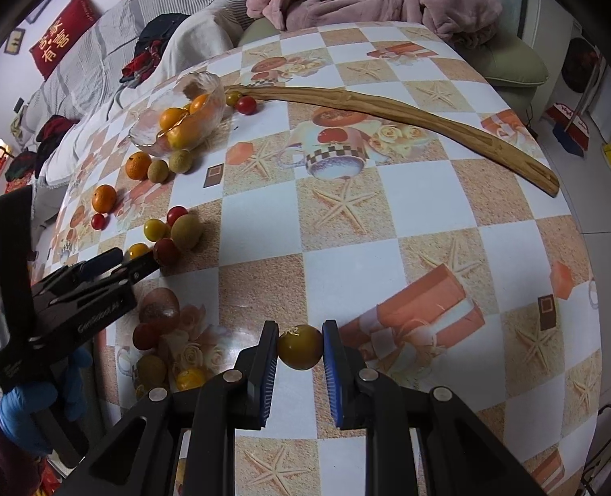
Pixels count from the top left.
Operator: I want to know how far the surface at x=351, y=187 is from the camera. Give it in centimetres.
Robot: 18 centimetres
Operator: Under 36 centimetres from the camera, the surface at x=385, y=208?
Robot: Yes
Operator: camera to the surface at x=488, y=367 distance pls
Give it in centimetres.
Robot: 12 centimetres
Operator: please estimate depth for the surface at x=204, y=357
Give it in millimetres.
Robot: 159 millimetres
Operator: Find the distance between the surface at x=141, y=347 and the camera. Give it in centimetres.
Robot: 16 centimetres
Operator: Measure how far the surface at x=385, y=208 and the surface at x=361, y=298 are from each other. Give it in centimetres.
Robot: 7 centimetres
